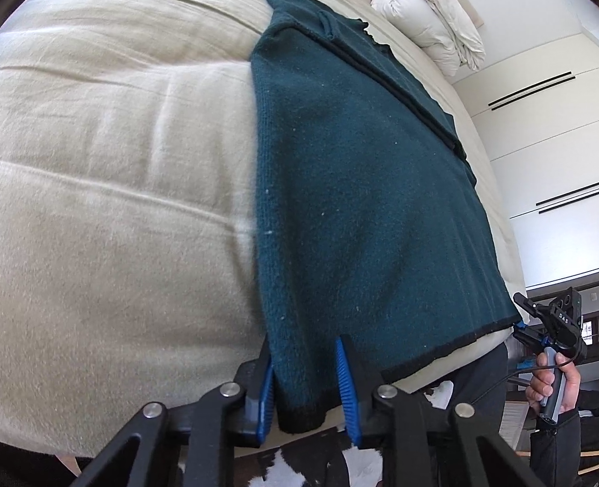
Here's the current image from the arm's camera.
Q: Along the viewing direction, how far away is the bed at [106, 190] in mm? Just the number. Not visible? Then just say "null".
A: 81
Q: Distance of the spot at pixel [101, 286] from camera < 30 mm? Answer yes or no.
A: No.
Q: How far does the camera sit from the spot at pixel [240, 176] in mm? Just the number.
A: 122
